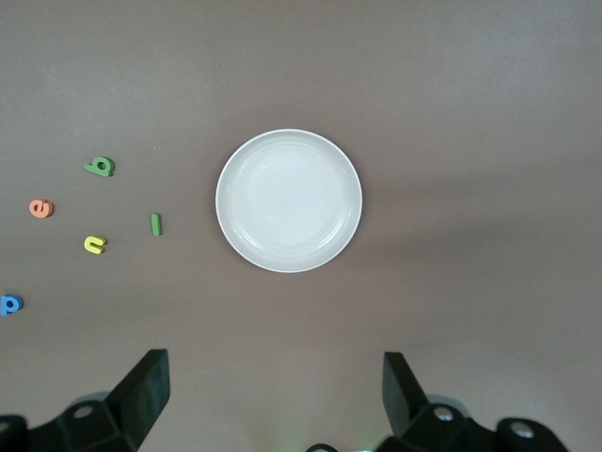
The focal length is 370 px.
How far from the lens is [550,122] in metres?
0.50

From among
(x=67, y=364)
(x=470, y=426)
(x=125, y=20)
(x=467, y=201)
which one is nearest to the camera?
(x=470, y=426)

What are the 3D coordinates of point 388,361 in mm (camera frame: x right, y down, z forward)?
(33, 52, 140)

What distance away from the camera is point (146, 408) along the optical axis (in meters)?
0.13

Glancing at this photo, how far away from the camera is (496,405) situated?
0.63 meters

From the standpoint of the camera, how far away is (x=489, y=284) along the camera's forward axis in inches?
22.18

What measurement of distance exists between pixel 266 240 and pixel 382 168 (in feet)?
0.63

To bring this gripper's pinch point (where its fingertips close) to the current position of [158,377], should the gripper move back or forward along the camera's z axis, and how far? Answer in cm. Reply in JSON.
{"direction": "back", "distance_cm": 2.4}

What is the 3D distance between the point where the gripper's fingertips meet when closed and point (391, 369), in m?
0.05

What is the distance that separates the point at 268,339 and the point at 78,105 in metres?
0.42

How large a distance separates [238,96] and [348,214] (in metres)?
0.22

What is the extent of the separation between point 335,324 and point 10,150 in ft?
1.70

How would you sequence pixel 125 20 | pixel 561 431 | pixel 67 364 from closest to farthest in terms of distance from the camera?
pixel 125 20
pixel 67 364
pixel 561 431

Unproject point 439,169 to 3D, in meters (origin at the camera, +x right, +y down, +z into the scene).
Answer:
(0.193, -0.083, 0.513)

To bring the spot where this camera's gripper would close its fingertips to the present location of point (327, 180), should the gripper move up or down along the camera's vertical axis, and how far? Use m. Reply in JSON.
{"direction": "up", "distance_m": 0.125}

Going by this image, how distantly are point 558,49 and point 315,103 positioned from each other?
329mm

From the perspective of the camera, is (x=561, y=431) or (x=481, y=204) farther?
(x=561, y=431)

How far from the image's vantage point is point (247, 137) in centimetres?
49.1

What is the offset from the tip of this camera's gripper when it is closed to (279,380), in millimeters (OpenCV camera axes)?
(-28, 192, 431)

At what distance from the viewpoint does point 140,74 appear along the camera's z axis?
465mm

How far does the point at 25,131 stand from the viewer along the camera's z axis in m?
0.48

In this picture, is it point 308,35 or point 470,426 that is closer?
point 470,426

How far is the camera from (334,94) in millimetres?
481

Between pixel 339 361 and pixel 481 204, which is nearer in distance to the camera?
pixel 481 204

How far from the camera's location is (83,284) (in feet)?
1.76

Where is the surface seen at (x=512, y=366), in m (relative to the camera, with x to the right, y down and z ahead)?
(0.350, 0.234, 0.605)

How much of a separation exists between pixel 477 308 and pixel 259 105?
0.45m
